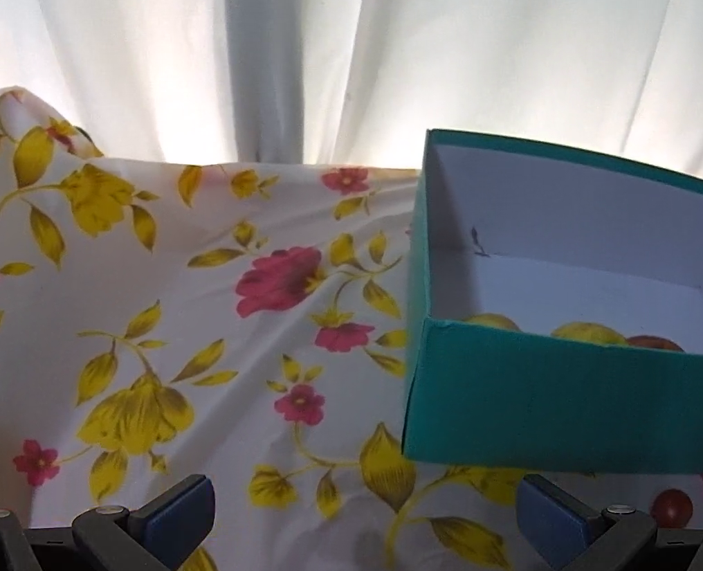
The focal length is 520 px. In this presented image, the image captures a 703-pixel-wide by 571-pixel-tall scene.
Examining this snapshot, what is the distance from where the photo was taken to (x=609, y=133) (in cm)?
50.8

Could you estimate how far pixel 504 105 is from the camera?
0.48m

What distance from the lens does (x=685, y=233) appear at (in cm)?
38.1

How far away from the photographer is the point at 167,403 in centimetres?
30.9

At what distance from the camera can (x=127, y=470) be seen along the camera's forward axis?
0.882ft

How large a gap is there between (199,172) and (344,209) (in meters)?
0.14

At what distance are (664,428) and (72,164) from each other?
1.412 feet

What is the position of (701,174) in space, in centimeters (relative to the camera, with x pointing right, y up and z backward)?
(43.2, 15.4, -53.2)

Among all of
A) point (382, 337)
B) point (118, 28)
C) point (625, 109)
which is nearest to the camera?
point (382, 337)

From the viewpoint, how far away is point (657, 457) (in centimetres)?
25.5

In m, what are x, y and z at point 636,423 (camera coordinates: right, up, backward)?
(0.150, -0.068, -0.235)

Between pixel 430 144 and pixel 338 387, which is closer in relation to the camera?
pixel 338 387

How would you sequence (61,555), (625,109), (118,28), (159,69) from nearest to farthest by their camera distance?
(61,555), (118,28), (159,69), (625,109)

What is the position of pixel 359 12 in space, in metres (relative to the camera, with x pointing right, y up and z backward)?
(0.006, 0.239, -0.407)

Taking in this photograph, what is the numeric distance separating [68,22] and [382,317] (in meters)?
0.39

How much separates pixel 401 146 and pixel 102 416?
37.2 centimetres

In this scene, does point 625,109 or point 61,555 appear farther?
point 625,109

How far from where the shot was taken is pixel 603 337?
0.792ft

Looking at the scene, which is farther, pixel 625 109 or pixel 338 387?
pixel 625 109

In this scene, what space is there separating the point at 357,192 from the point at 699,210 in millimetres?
316

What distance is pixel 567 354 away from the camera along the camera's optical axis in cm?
20.9

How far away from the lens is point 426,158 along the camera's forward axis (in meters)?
0.35

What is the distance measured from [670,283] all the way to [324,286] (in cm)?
31.7
